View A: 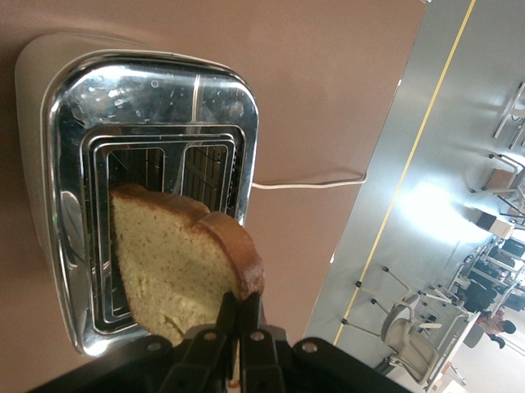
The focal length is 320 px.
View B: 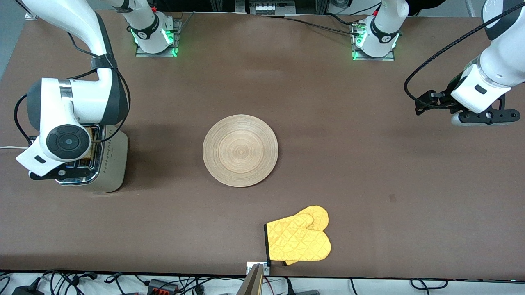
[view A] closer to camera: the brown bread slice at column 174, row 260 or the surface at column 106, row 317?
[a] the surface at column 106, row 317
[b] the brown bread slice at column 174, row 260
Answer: b
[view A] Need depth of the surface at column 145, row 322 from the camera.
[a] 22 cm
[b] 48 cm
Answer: a
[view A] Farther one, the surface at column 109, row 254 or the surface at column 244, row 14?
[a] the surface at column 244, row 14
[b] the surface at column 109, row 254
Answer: a
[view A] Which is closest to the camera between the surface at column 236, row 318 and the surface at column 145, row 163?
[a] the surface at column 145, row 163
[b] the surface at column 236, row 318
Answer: b
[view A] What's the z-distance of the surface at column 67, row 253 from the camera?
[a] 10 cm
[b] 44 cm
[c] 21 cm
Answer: c
